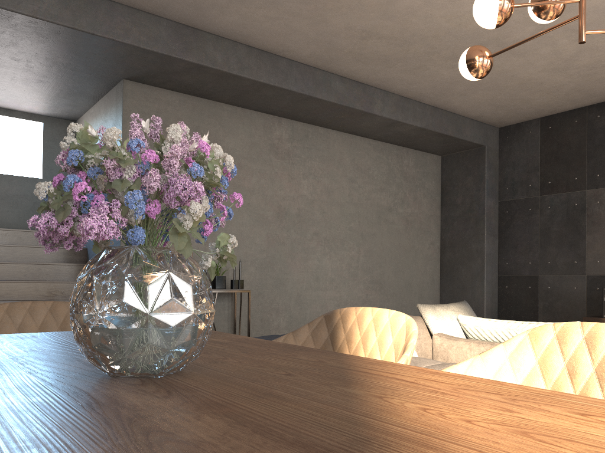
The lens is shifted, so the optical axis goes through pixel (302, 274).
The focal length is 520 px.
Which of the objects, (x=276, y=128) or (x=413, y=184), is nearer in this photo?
(x=276, y=128)

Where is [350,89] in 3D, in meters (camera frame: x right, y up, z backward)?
(0.51, 1.96, -5.51)

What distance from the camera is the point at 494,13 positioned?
248 centimetres

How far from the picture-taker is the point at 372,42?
4661mm

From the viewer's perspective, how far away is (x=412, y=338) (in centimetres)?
137

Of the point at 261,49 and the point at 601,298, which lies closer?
the point at 261,49

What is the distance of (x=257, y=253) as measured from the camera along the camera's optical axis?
5.68 m

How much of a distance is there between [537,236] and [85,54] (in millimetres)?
5551

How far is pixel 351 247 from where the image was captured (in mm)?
6524

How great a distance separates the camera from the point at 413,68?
523 centimetres

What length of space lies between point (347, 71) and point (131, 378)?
16.8ft

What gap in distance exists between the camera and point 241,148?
557cm

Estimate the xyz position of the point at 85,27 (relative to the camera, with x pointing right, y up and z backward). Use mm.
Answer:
(-1620, 1845, -3893)

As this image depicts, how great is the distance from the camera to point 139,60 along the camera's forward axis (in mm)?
4392

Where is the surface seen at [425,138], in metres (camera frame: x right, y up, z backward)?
(1.57, 1.74, -6.67)

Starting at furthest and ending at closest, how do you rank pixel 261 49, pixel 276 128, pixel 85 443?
1. pixel 276 128
2. pixel 261 49
3. pixel 85 443

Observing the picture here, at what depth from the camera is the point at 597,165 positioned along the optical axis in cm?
615

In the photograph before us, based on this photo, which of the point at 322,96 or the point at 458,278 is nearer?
the point at 322,96

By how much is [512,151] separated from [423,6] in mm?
3538

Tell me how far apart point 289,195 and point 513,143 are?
3.29 m

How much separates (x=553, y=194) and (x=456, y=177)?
1327 mm

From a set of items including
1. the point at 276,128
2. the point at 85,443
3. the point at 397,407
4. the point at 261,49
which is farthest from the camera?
the point at 276,128

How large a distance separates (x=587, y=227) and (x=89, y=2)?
5.71 meters
